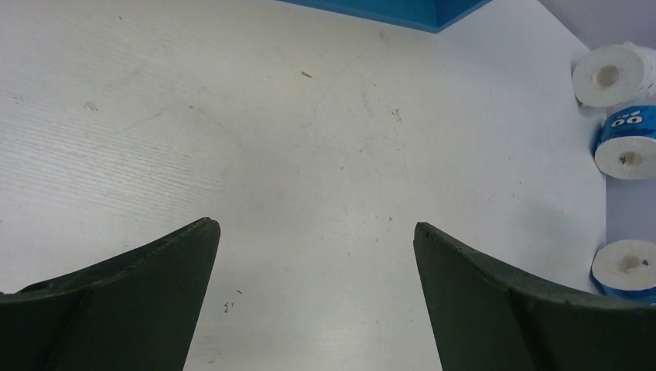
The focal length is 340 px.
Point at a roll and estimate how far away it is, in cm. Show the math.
Position in the image: (613, 76)
Edges: (610, 46), (620, 104)
Span in pixels = √((620 - 610)² + (104 - 46)²) = 59 px
Actual span ≈ 10.7 cm
Distance = focal length · actual span / span in pixels = 340 · 10.7 / 59 = 61.7 cm
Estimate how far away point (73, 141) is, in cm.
24.3
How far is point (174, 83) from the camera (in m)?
0.282
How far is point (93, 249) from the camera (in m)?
0.243
